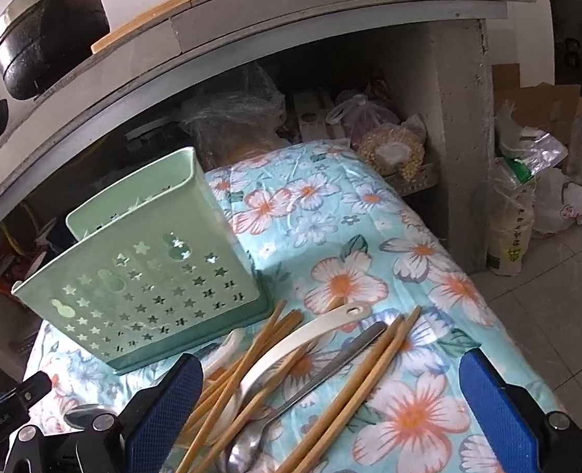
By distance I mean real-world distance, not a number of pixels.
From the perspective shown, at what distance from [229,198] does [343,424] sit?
30.0 cm

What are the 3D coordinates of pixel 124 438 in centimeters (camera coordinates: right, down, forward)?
(-4.6, 5.1, 6.3)

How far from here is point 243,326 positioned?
26.1 cm

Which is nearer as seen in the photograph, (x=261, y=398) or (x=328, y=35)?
(x=261, y=398)

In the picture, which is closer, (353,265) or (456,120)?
(353,265)

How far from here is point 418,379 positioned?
172 mm

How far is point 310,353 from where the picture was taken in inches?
8.53

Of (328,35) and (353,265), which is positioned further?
(328,35)

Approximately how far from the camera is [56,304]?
0.642ft

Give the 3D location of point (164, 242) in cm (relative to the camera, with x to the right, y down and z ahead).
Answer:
(-8.3, 0.2, 19.6)

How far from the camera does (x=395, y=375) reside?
0.180 meters

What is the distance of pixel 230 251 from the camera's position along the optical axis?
220mm

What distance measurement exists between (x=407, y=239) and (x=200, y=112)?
436 millimetres

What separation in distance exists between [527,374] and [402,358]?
8.8 centimetres

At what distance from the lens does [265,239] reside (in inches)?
12.59

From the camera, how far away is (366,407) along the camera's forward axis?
172mm

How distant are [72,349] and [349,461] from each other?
1.069ft

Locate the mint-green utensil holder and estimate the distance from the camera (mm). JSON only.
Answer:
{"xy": [146, 283], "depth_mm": 213}
